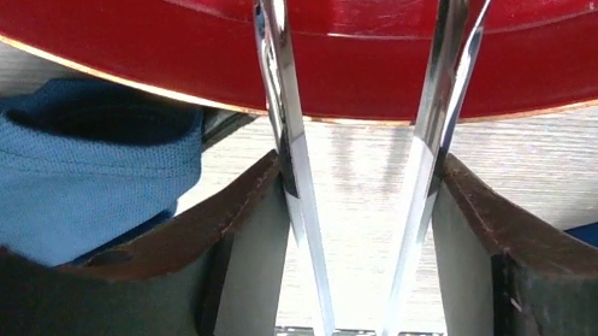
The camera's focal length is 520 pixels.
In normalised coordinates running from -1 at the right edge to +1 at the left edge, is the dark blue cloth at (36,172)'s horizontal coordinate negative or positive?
positive
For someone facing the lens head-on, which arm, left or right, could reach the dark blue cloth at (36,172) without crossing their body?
right
